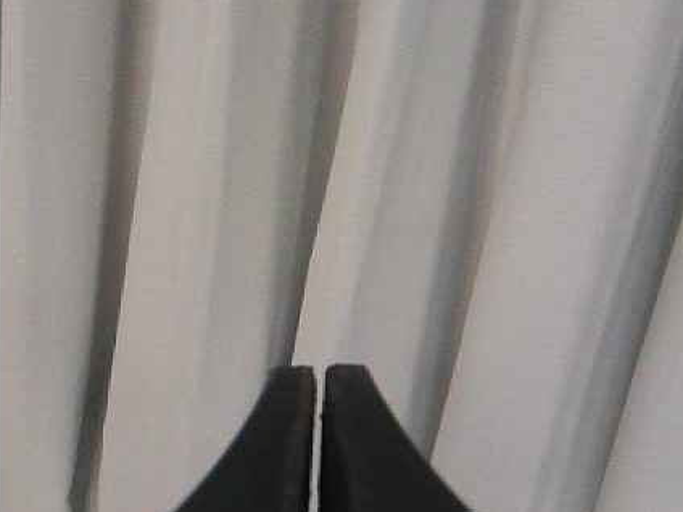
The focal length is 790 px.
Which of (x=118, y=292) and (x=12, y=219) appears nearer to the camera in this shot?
(x=12, y=219)

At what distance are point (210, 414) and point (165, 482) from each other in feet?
0.241

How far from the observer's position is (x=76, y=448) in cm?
61.5

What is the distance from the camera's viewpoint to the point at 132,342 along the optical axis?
1.860ft

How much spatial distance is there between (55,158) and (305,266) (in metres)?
0.181

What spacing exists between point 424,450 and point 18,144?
1.186 ft

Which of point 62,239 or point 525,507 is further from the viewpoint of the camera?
point 525,507

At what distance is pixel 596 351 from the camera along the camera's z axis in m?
0.562

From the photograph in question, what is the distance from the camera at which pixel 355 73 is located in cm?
47.0

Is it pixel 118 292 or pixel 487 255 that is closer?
pixel 487 255

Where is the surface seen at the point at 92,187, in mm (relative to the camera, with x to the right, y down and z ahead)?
(-168, -46, 531)

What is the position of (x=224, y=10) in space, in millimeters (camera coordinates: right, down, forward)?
(-67, -141, 451)

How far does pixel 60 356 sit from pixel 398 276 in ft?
0.829

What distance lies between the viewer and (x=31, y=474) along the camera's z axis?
61.4cm

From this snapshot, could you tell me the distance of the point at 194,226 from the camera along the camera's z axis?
515 millimetres

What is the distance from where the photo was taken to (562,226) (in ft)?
1.641

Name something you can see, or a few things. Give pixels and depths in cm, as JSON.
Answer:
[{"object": "curtain", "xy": [532, 185], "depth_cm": 49.7}]

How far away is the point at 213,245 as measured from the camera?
518 millimetres
